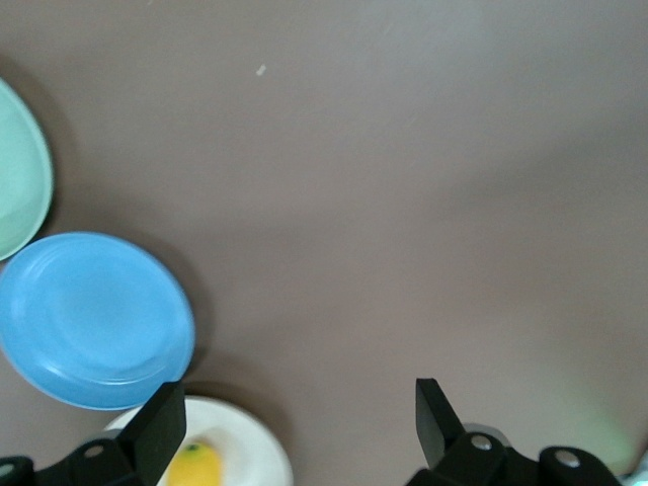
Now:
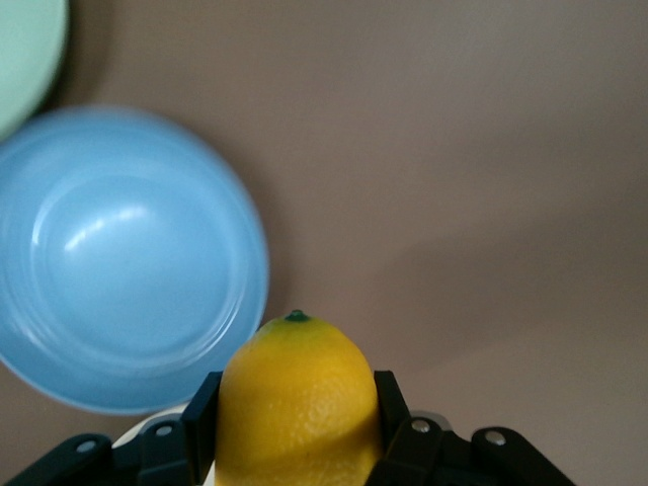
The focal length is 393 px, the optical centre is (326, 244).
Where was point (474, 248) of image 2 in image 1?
[332, 295]
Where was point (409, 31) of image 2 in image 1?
[272, 159]
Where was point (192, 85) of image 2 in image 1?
[132, 200]
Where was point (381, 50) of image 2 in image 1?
[254, 171]
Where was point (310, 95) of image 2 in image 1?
[211, 203]
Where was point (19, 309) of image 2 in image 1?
[35, 349]
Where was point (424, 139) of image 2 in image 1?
[290, 227]
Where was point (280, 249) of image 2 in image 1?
[203, 301]
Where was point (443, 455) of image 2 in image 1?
on the gripper
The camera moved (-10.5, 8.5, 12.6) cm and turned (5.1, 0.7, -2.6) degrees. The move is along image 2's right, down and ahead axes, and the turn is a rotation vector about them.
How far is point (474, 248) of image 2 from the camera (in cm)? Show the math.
In image 1: (332, 295)
Lens distortion: small
Without the rotation = (332, 295) rotated by (-5.1, -0.7, 2.6) degrees = (324, 331)
Shift in x = 324 - 474 = -150 px
Pixels from centre = 324 - 326 = -2 px
Depth = (focal length * move right - pixels from centre * move ahead) / shift = (393 * (-10.5) - (-2) * 12.6) / (-150) = (-4126.5 - (-25.2)) / (-150) = -4101.3 / (-150) = 27.3 cm
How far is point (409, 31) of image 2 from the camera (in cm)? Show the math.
In image 1: (272, 159)
Lens distortion: small
Without the rotation = (272, 159) rotated by (-5.1, -0.7, 2.6) degrees = (271, 192)
Shift in y = 192 - 31 = 161 px
Pixels from centre = 192 - 244 = -52 px
Depth = (focal length * move down - pixels from centre * move ahead) / shift = (393 * 8.5 - (-52) * 12.6) / 161 = (3340.5 - (-655.2)) / 161 = 3995.7 / 161 = 24.8 cm
